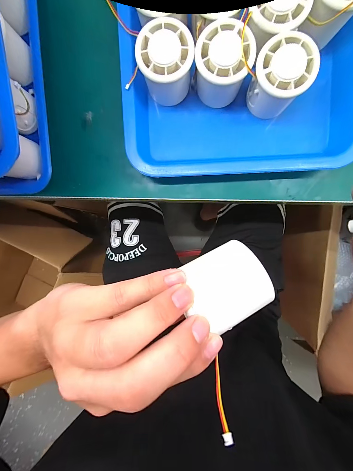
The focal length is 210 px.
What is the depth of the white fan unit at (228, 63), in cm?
22.4
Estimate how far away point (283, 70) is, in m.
0.195
